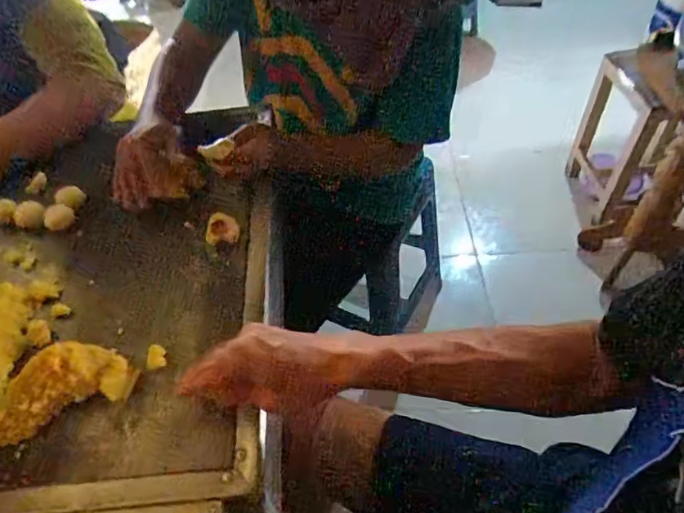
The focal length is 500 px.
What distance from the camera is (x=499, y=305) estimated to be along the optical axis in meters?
1.585

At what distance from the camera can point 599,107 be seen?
161.6 centimetres

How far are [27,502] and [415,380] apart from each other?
1.161 ft

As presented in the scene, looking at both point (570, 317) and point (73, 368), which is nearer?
point (73, 368)

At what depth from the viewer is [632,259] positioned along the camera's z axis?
54.99 inches

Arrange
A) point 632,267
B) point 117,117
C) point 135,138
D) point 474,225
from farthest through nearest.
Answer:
point 474,225 > point 632,267 > point 117,117 > point 135,138

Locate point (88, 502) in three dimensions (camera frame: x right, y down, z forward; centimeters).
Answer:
(-21.9, 21.3, 42.3)

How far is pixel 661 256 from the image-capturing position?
4.546 ft

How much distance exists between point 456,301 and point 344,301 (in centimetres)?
49.9

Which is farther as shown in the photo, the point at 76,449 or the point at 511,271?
the point at 511,271

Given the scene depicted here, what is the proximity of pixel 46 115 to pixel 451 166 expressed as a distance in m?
1.458

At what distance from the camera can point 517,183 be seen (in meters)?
1.937

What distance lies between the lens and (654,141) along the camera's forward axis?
144.6 cm

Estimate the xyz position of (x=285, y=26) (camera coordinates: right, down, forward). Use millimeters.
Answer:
(-86, -352, 756)

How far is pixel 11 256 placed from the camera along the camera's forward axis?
24.92 inches

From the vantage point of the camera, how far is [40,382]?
46.5 cm

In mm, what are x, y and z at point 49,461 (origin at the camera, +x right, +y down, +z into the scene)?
(-269, 189, 450)

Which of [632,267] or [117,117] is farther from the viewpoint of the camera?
[632,267]

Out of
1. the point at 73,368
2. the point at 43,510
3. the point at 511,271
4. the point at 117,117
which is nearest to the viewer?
the point at 43,510

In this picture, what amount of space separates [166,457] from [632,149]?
4.951 feet

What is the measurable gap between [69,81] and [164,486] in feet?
2.185

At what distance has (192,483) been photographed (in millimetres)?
429

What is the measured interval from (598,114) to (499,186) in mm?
452
